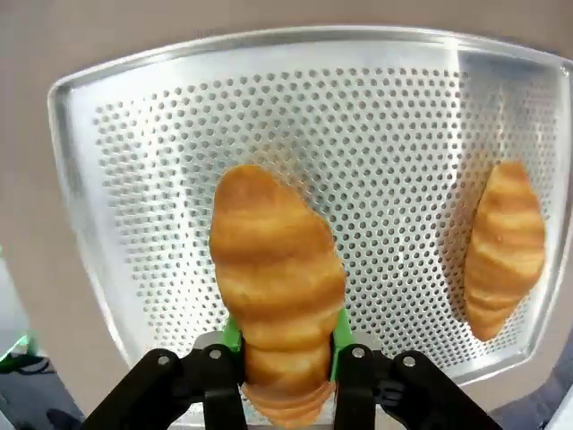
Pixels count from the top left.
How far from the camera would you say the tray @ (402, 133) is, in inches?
7.5 inches.

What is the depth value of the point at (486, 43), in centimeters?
16.6 centimeters.

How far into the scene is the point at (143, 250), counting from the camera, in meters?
0.211 meters.

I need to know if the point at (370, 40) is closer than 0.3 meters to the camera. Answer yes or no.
Yes.

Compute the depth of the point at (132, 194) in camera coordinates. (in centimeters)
19.5 centimeters.

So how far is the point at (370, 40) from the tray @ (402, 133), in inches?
2.4 inches.

